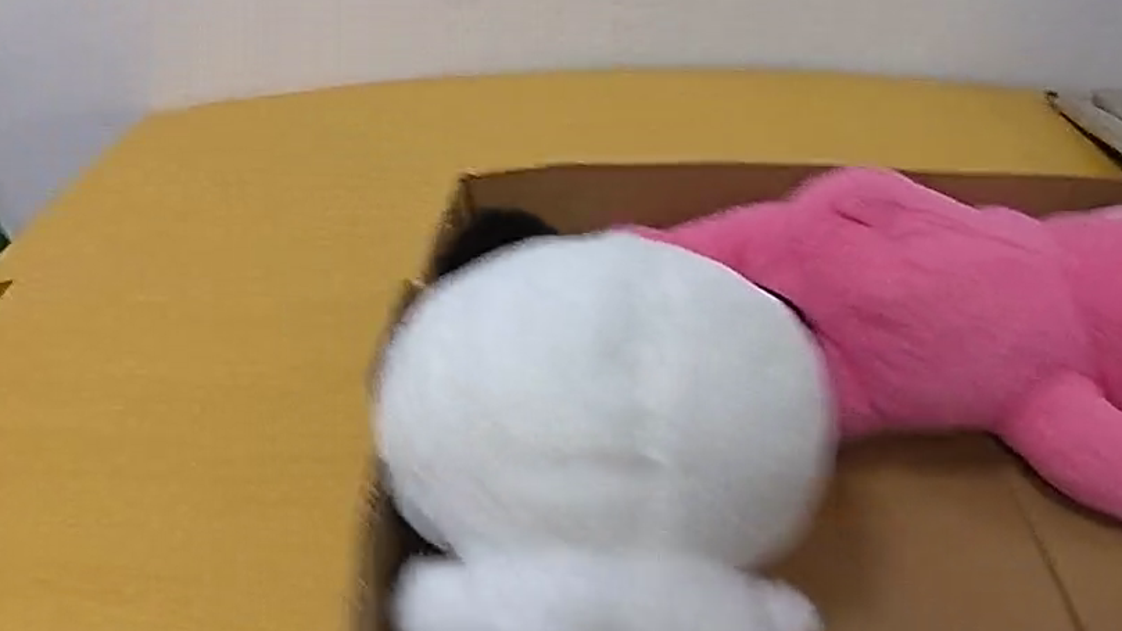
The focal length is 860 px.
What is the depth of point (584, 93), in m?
0.836
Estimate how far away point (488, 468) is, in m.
0.251
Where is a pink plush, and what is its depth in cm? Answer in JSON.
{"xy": [1106, 336], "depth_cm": 36.8}
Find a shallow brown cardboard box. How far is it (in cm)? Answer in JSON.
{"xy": [952, 573], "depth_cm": 35.2}
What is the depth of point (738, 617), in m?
0.266
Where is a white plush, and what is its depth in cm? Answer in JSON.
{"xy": [605, 416], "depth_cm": 25.0}
